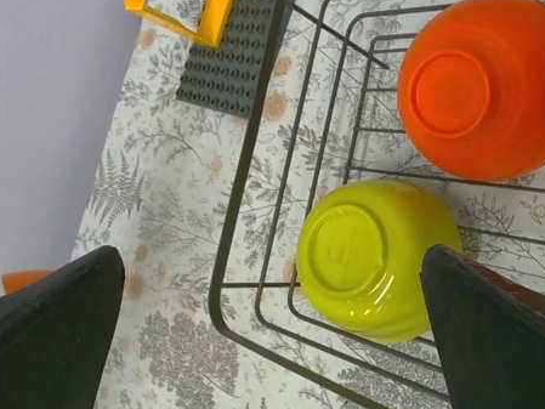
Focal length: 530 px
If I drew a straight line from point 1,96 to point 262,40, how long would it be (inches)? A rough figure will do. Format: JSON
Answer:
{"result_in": 14}
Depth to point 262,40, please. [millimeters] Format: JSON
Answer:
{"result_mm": 506}
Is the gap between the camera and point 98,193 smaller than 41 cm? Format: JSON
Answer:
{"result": false}
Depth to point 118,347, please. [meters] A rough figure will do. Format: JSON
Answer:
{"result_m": 0.60}
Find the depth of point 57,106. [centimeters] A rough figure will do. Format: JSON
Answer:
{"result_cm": 69}
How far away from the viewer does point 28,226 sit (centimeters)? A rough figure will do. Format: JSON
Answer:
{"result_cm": 71}
